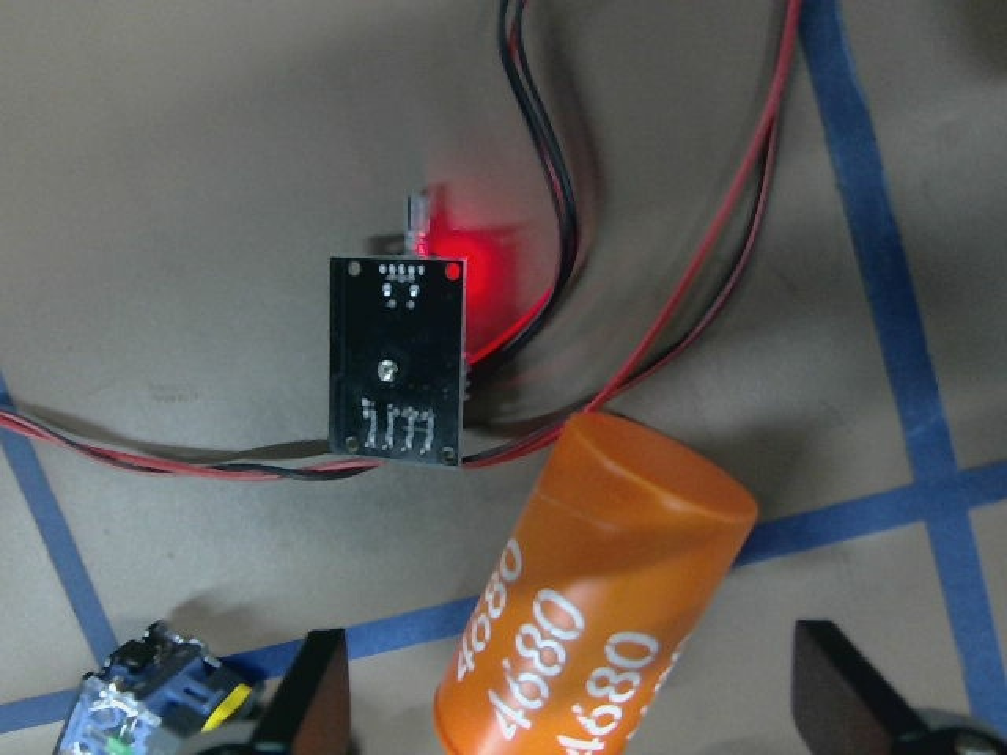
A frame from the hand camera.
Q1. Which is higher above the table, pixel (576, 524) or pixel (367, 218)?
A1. pixel (576, 524)

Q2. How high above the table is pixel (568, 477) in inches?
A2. 1.3

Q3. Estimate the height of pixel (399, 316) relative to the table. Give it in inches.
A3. 0.7

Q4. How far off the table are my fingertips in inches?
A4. 1.6

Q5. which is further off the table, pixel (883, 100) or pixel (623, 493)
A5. pixel (623, 493)

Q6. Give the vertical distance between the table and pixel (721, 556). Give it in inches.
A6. 1.4

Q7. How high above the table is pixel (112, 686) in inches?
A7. 0.9

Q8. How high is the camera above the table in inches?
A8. 7.4

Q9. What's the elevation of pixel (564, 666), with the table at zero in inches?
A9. 1.6

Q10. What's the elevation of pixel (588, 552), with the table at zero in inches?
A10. 1.6

